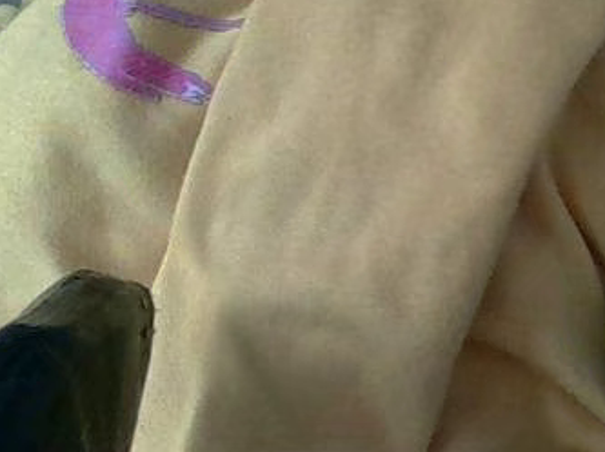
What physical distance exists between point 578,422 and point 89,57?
0.10 metres

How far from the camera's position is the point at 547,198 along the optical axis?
0.09m

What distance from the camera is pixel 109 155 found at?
0.396 feet

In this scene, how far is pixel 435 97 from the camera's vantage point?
9.0cm

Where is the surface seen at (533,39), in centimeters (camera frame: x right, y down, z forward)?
(2.7, -2.2, 8.6)

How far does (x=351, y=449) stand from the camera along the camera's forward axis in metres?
0.09

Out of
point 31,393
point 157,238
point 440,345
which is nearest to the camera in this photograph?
point 31,393

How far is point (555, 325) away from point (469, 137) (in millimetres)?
27

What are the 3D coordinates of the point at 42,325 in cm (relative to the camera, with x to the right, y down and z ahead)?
(-2.7, 1.1, 7.8)

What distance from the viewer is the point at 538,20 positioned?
0.09 meters

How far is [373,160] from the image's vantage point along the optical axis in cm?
9.4

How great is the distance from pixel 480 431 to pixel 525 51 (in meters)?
0.05

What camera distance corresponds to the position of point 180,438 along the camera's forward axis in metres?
0.10

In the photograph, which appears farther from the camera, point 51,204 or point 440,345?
point 51,204

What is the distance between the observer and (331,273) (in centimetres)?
9.6

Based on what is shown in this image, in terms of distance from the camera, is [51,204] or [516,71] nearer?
[516,71]

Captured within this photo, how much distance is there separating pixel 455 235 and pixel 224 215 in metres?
0.03

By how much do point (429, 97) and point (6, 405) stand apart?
0.06m

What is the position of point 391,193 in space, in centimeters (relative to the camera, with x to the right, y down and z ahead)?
(1.1, -0.4, 9.3)

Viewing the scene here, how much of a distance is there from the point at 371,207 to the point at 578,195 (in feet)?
0.09

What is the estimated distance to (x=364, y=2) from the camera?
0.10 m

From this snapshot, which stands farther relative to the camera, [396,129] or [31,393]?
[396,129]

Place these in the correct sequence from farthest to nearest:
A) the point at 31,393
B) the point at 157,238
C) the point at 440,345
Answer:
the point at 157,238 > the point at 440,345 > the point at 31,393
